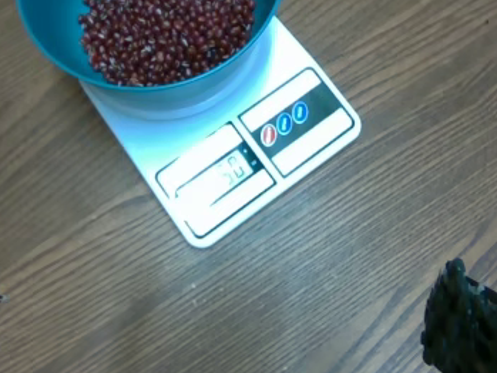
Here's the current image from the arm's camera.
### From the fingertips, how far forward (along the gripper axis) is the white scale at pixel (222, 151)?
8.7 inches

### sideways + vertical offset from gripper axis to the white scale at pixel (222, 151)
right: 0.2 inches, then down: 3.4 inches

